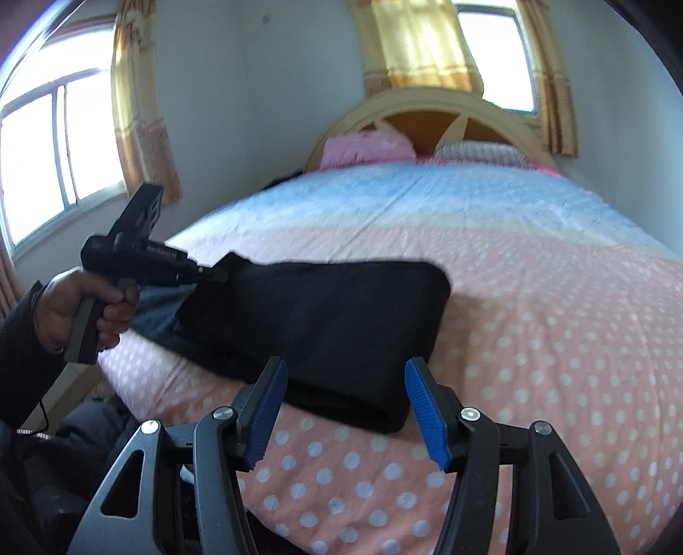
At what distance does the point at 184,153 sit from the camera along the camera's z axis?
54.46 inches

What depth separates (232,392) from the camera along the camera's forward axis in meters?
0.184

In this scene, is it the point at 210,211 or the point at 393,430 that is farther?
the point at 210,211

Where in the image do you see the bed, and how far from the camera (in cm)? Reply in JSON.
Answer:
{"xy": [534, 299], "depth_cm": 20.1}

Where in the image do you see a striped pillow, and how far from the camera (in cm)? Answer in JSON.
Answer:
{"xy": [478, 154], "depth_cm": 119.4}

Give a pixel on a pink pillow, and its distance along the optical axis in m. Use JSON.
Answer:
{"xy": [367, 147], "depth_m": 1.349}

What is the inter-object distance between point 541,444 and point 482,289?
0.202m

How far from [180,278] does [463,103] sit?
6.150 ft

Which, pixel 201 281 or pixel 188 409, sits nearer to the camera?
pixel 188 409

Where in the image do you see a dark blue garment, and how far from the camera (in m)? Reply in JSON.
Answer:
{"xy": [156, 312], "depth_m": 0.308}

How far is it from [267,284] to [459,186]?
0.679 meters

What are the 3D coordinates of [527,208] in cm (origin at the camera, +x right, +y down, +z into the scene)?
(41.9, -19.5, 46.9)

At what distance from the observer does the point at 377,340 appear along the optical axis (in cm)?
16.7

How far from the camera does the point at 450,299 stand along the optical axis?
22.9cm

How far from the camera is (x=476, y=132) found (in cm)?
134.5

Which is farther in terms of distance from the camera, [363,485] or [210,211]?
[210,211]

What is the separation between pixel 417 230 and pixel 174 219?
1.653 m

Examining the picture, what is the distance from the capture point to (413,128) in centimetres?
151.2

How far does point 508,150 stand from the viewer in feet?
3.715

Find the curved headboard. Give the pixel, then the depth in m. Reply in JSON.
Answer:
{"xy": [427, 107], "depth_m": 1.386}

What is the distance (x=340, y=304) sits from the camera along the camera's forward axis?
202mm

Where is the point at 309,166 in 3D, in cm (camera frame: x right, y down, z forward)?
(-28.4, -104.9, 196.5)
